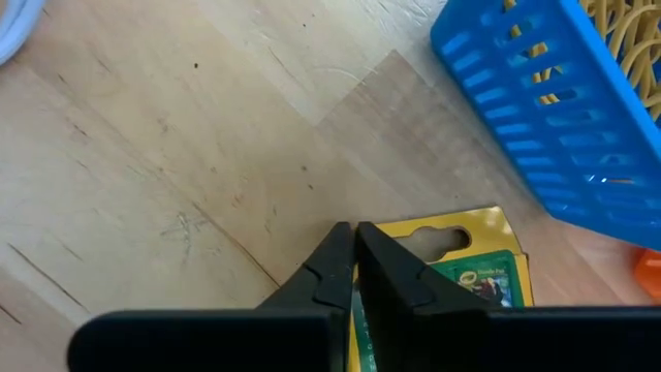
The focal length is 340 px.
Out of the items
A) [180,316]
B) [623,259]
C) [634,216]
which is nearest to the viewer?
[180,316]

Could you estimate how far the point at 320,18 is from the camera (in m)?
0.117

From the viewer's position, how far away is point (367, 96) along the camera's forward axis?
0.120 m

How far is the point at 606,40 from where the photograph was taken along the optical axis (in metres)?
0.138

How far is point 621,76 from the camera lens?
0.073m

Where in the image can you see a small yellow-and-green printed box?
[454, 271]

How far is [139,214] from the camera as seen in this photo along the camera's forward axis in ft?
0.328

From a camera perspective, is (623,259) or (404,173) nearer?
(404,173)

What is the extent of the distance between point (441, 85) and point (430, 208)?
0.047 meters

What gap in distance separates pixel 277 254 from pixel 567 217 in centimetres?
10.6

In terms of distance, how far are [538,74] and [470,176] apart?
45 mm

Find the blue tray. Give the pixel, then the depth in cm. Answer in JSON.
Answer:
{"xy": [558, 123], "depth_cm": 9.6}

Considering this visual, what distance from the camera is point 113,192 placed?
0.323 ft

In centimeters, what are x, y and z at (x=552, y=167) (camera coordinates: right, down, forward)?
(7.4, -0.5, 11.1)

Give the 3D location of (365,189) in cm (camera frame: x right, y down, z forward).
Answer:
(1.2, 0.2, 11.8)

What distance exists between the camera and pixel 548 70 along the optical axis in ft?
0.304

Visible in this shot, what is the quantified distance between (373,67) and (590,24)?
0.064m

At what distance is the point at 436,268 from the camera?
4.75 inches

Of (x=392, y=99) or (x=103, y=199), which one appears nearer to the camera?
(x=103, y=199)
